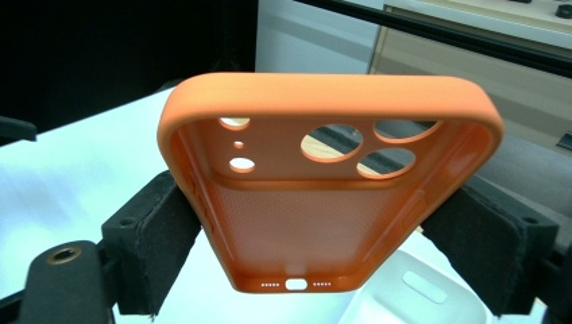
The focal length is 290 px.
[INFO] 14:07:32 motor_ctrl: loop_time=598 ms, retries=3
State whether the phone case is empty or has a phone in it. Empty
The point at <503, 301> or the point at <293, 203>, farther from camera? point at <293, 203>
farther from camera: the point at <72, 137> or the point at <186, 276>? point at <72, 137>
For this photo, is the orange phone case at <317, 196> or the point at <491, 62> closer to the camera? orange phone case at <317, 196>
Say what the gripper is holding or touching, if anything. The gripper is holding an orange phone case between its two black fingers.
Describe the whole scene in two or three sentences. An orange phone case with several camera cutouts is held up between two black gripper fingers. Below it is a white surface with a white plastic container near the bottom right. The background has a dark area on the left and pale grey and beige surfaces on the right.
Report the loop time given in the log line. 598 ms
